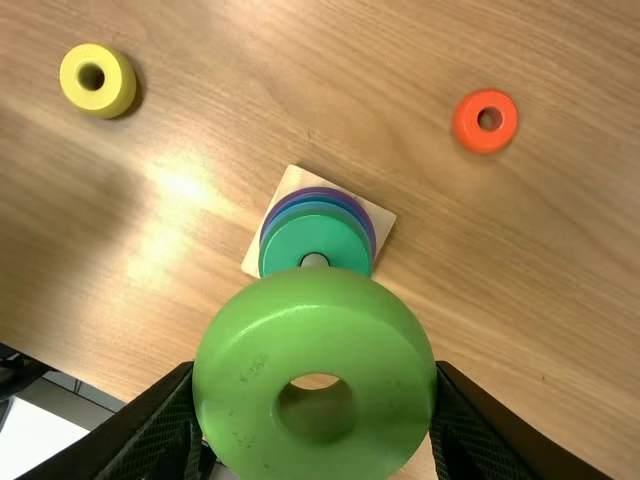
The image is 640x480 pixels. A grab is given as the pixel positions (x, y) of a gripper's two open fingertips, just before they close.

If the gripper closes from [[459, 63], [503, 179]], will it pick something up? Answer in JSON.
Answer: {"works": true}

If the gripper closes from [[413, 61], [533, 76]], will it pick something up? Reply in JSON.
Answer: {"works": false, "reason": "misses"}

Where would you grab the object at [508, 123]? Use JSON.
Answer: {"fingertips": [[464, 79], [492, 167]]}

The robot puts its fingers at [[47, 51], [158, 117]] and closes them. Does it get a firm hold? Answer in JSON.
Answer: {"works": true}

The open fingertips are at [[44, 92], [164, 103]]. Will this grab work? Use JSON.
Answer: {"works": true}

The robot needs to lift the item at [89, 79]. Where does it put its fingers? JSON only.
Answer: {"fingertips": [[87, 129], [123, 37]]}

